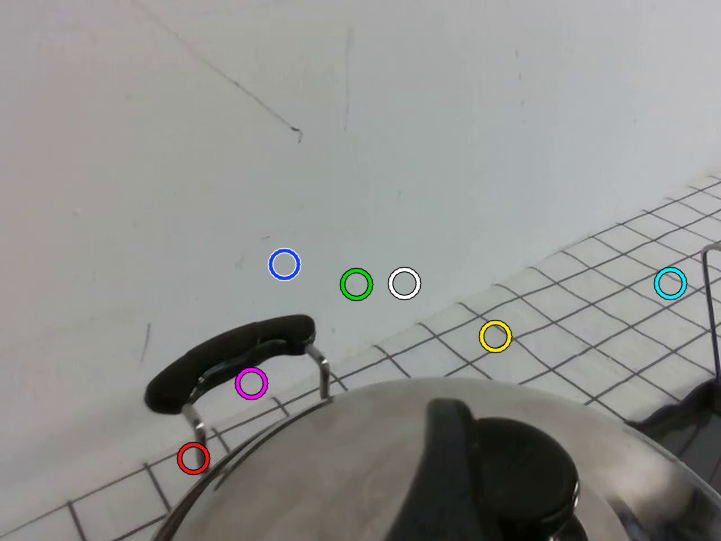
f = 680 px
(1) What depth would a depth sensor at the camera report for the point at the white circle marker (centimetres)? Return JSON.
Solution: {"value_cm": 54.8}
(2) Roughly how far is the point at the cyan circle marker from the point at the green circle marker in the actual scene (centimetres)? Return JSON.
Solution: {"value_cm": 35.1}
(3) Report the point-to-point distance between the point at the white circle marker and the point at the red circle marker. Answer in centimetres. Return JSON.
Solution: {"value_cm": 20.8}
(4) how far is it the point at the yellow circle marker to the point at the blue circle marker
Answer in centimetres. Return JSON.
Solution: {"value_cm": 23.5}
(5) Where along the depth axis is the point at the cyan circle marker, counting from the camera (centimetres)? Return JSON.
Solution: {"value_cm": 67.6}
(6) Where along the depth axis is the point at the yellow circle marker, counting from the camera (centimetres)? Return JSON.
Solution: {"value_cm": 60.0}
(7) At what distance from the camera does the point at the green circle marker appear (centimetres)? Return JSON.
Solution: {"value_cm": 51.1}
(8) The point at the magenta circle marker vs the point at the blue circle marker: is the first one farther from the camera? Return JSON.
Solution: {"value": true}
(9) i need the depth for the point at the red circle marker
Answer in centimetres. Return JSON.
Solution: {"value_cm": 46.4}
